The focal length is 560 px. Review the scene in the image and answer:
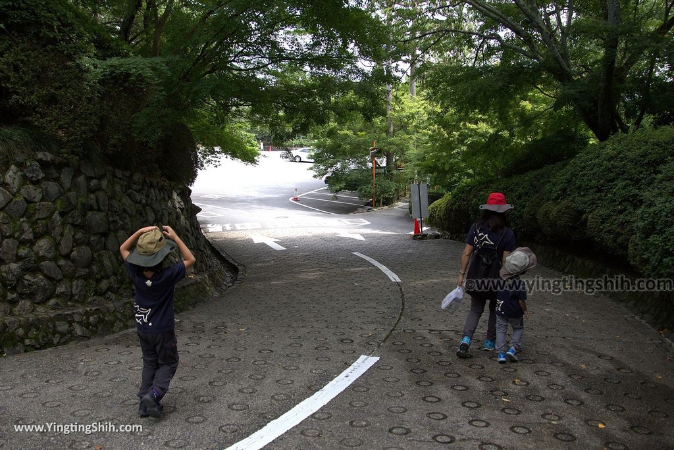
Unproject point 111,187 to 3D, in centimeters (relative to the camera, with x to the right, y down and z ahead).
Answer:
(-357, -60, 888)

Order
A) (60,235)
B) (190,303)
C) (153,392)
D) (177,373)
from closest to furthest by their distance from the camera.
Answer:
1. (153,392)
2. (177,373)
3. (60,235)
4. (190,303)

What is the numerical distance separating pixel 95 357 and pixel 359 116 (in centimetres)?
1267

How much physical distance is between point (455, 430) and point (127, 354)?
398 centimetres

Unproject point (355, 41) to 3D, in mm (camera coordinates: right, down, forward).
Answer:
(373, -3660, 11156)

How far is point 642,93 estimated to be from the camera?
13.2m

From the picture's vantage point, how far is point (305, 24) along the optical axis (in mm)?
10156

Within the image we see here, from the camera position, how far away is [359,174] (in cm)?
3991

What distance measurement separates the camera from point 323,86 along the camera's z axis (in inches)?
466

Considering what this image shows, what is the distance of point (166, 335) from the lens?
474cm

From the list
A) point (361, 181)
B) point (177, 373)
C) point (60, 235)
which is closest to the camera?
point (177, 373)

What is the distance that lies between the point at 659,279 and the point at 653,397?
2.97 metres

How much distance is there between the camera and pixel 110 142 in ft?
28.7

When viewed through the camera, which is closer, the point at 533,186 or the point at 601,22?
the point at 601,22

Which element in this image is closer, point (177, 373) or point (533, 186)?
point (177, 373)

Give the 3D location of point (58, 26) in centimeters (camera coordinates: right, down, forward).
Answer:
(-423, -301, 852)

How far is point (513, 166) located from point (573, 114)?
7.41ft

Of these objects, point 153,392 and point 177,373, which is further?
point 177,373

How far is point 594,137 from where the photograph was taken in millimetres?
17484

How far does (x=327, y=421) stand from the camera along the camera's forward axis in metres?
4.60

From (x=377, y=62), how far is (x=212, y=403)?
9.58 m

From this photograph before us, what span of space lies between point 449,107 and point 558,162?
3802mm

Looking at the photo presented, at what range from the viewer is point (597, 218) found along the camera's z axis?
930 cm
